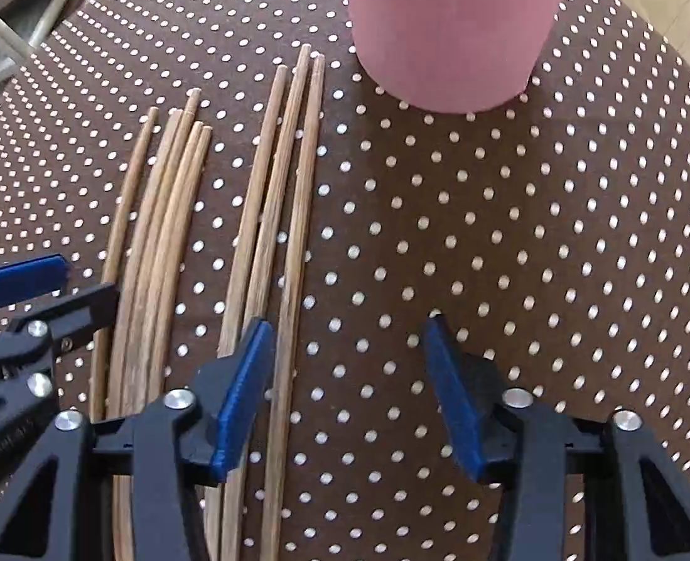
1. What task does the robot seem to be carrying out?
It seems to be picking up or sorting thin wooden sticks.
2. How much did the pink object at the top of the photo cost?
The photo can't show what it cost, so I can't tell.
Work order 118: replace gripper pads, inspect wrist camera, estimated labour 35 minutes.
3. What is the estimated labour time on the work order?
35 minutes
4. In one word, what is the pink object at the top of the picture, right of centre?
Cup
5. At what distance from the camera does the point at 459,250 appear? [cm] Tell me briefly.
Approximately 12.5 cm.
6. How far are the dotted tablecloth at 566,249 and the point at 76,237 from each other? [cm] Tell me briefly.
roughly 20.1 cm
